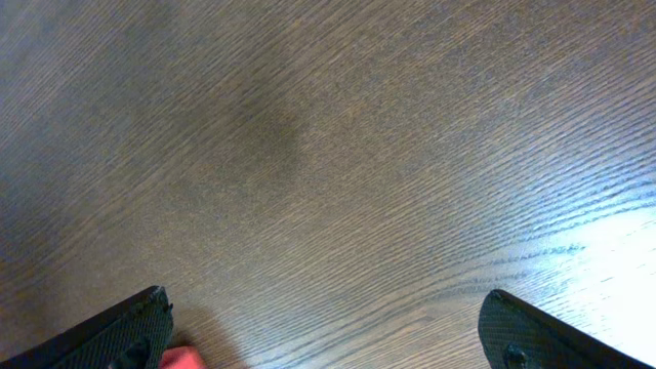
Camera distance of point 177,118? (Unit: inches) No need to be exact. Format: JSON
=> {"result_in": 9}
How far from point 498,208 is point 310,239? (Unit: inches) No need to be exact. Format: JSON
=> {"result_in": 5}
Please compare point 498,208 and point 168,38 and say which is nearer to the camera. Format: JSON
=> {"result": "point 498,208"}
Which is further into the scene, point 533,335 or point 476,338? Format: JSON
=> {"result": "point 476,338"}
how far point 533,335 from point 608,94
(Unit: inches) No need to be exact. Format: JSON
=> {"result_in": 6}
